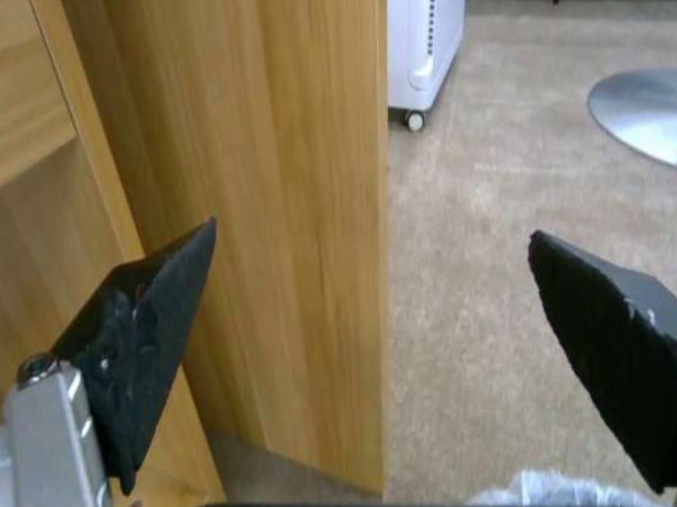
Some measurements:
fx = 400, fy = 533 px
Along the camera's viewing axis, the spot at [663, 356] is 7.6 cm out.
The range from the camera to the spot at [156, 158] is 42.1 cm.
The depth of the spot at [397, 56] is 103.8 cm.
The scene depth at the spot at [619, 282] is 9.0 cm.
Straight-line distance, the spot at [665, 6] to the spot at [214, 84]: 202.8 cm.
